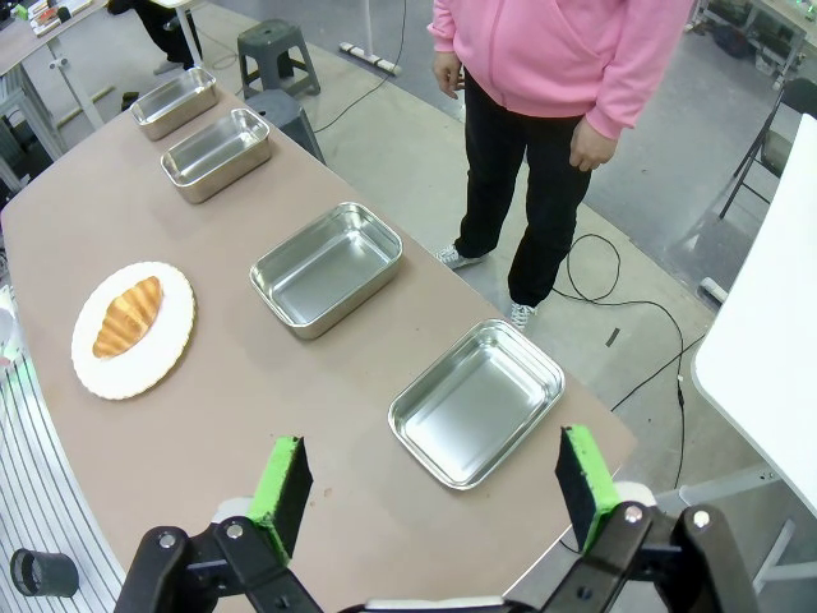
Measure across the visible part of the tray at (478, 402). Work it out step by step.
Physical span ≈ 18.9 cm
Edge pixels: (418, 461), (534, 345)
Apparent span = sqrt((534 - 418)^2 + (461 - 345)^2) = 164 px
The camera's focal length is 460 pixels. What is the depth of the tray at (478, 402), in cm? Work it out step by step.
Distance from the camera = focal length * physical span / apparent span = 460 * 18.9 / 164 = 53.0 cm
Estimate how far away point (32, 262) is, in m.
0.676
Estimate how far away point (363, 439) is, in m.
0.530
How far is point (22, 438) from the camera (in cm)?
66.8
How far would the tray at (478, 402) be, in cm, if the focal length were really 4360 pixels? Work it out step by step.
Distance from the camera = focal length * physical span / apparent span = 4360 * 18.9 / 164 = 502.5 cm
